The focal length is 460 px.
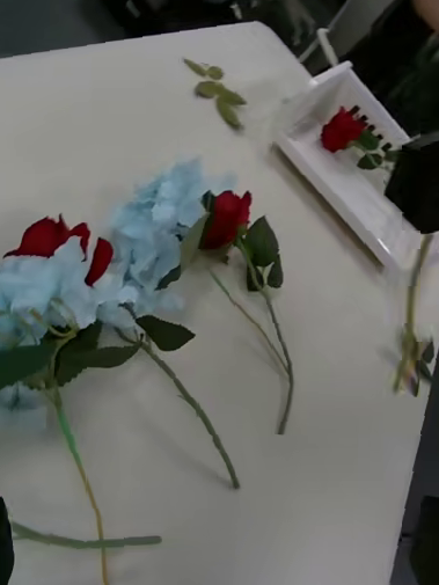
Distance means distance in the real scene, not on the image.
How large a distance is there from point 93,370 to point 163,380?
72mm

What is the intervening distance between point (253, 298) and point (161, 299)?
17.6 cm

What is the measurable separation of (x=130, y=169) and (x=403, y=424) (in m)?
0.506

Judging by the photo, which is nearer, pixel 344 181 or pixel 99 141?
pixel 99 141

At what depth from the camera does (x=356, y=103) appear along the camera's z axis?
90.6cm

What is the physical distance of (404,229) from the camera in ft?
3.043

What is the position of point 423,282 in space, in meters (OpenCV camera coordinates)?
(0.400, -0.021, 0.894)

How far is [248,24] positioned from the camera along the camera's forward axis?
0.982m

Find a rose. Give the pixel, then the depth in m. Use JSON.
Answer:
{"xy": [344, 130], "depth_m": 0.839}

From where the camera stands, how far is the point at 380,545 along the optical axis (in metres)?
0.510

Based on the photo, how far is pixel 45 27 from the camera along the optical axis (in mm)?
1744

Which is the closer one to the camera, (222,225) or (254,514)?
(254,514)

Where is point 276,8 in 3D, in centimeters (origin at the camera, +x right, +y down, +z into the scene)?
(39.4, -197.4, 310.5)

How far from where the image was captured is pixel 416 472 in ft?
6.063

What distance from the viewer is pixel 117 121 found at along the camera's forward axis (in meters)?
0.579

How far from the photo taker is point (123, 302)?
362 mm

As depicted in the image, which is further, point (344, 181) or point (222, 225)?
point (344, 181)

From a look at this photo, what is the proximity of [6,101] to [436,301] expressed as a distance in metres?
0.801
